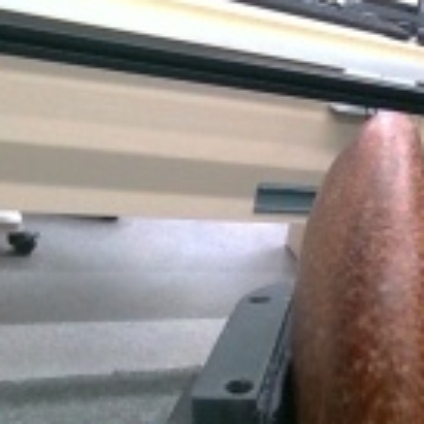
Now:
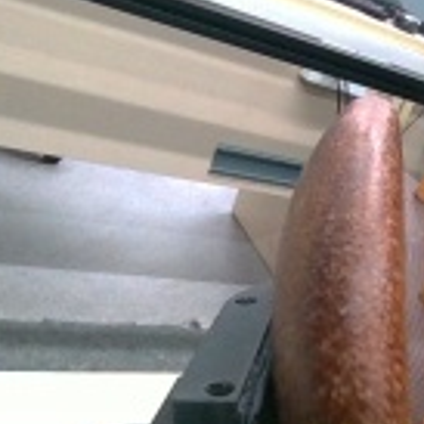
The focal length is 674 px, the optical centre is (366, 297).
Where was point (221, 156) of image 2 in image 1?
[264, 194]
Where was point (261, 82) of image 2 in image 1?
[293, 118]
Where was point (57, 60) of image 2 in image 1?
[98, 126]
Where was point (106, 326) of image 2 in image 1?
[173, 371]
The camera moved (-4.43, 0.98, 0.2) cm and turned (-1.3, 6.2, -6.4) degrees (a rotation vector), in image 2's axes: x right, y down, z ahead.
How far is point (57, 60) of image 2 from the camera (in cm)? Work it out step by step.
In image 1: (98, 126)
Lens distortion: small
Without the rotation = (98, 126) rotated by (1.3, -6.2, 6.4) degrees = (31, 66)
Parallax in x = 31 - 57 = -26 px
Pixels from centre = 31 - 366 = -335 px
Depth = (focal length · move right - pixels from centre · move ahead) / parallax = (674 · (-4.43) - (-335) · 0.2) / (-26) = (-2985.82 - (-67)) / (-26) = -2918.82 / (-26) = 112.3 cm
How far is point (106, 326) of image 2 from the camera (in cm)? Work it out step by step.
In image 1: (173, 371)
Lens distortion: small
Without the rotation = (173, 371) rotated by (1.3, -6.2, 6.4) degrees = (85, 331)
Parallax in x = 85 - 106 = -21 px
Pixels from centre = 85 - 366 = -281 px
Depth = (focal length · move right - pixels from centre · move ahead) / parallax = (674 · (-4.43) - (-281) · 0.2) / (-21) = (-2985.82 - (-56.2)) / (-21) = -2929.62 / (-21) = 139.5 cm
